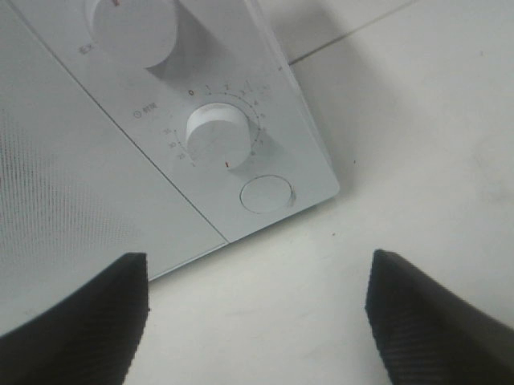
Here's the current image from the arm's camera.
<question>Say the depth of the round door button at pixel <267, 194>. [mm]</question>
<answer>Looks like 271 mm.</answer>
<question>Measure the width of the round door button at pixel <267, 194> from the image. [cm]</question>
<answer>Somewhere near 3.6 cm.</answer>
